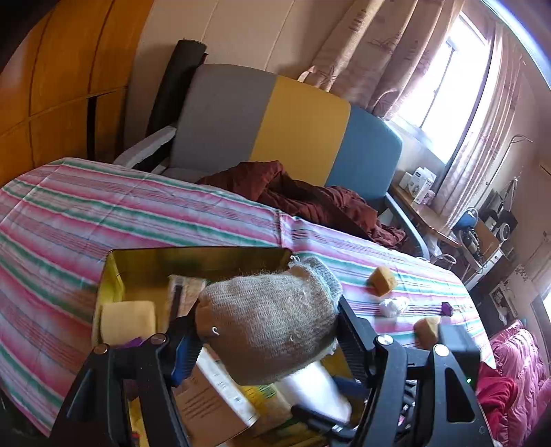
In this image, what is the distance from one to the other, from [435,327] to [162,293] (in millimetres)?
516

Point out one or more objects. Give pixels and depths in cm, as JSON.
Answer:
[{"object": "sock", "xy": [269, 319], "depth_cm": 8.7}]

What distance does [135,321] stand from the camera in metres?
0.188

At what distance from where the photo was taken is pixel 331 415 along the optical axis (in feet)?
0.491

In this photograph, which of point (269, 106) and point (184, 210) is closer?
point (184, 210)

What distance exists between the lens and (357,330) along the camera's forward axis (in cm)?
7.9

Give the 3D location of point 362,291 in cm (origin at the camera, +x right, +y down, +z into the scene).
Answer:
(18.7, 10.5, 39.6)

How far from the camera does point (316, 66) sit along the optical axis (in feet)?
2.684

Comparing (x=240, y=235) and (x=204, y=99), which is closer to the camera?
(x=240, y=235)

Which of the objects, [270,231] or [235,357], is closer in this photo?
[235,357]

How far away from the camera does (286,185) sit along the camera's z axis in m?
0.628

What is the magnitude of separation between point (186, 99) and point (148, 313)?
0.938m

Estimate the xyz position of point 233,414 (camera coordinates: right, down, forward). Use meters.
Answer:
(-0.029, 0.138, 0.123)

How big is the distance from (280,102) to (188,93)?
16.65 inches

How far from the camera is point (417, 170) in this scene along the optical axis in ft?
3.742

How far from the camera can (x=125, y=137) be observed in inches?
40.24

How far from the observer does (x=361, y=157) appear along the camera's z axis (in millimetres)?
924

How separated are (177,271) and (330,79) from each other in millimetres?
1147
